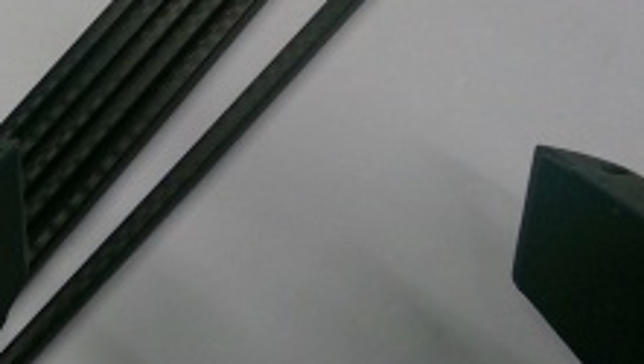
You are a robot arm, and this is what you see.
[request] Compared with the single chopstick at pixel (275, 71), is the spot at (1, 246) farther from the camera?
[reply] Nope
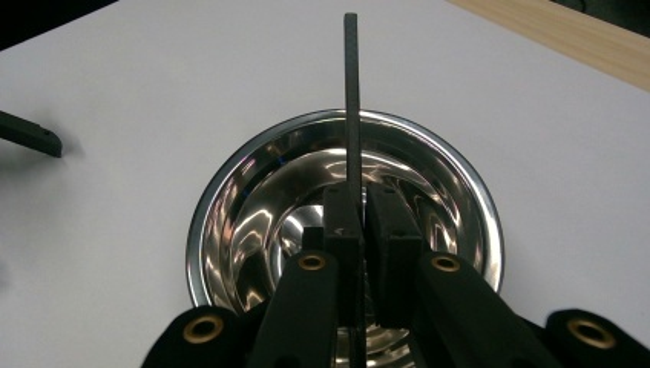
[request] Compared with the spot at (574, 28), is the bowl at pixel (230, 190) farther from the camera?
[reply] Nope
